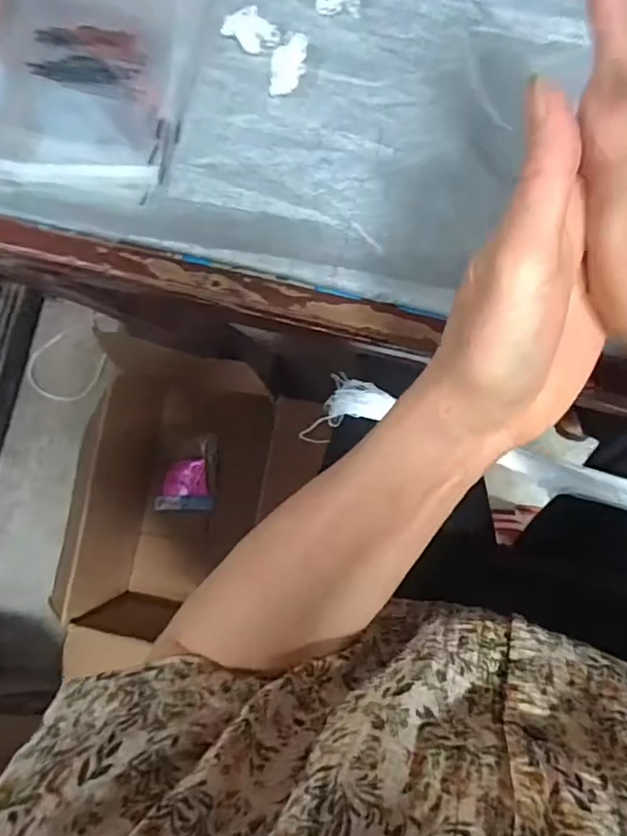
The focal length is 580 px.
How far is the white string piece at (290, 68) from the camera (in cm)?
38.1
